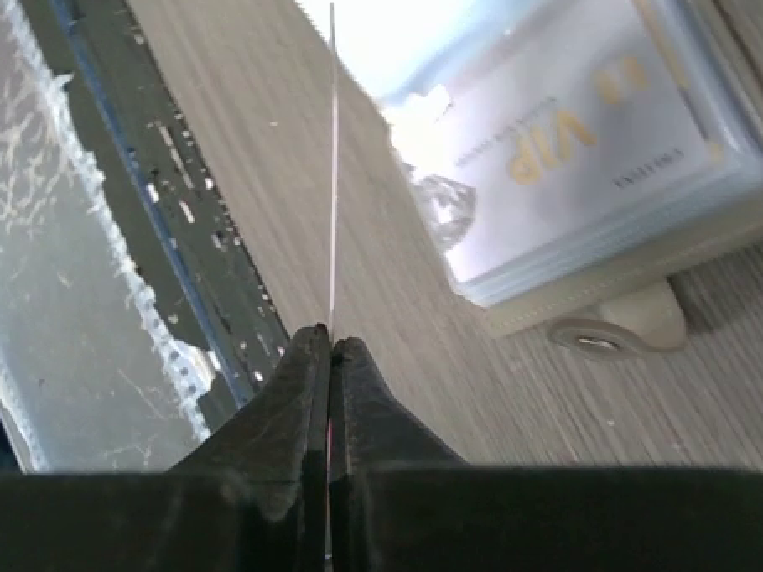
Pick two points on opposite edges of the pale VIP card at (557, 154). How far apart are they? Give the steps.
Actual size ~ 5.4 cm
Opposite edges: (500, 43), (595, 226)
Size in the image = sqrt((595 - 500)**2 + (226 - 43)**2) = 206 px
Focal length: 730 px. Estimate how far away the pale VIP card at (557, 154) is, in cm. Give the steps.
Depth = focal length * actual size / size in the image = 730 * 5.4 / 206 = 19.1 cm
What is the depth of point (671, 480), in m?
0.03
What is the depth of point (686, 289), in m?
0.18
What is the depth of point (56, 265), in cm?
51.8
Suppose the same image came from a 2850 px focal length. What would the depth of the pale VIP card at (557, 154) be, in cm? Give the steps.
Depth = focal length * actual size / size in the image = 2850 * 5.4 / 206 = 74.7 cm
